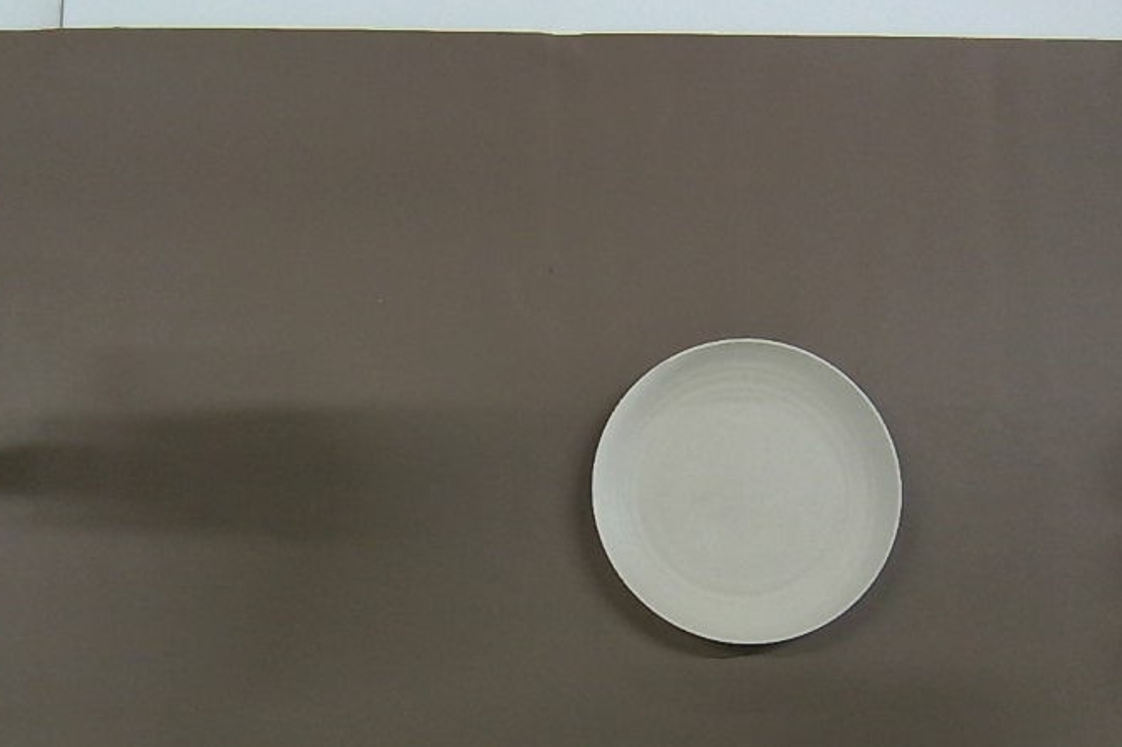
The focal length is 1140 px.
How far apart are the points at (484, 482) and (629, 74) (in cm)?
34.1
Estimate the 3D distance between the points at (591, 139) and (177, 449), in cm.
39.9
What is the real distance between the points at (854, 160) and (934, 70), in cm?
9.7
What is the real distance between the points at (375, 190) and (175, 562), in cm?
32.4
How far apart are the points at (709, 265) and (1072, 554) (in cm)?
34.7
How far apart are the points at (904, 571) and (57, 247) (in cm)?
69.1
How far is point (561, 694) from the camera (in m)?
0.842
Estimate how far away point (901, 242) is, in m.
0.884
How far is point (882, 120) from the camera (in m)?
0.892
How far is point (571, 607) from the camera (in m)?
0.852
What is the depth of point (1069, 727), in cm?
84.1
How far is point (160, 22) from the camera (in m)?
0.898
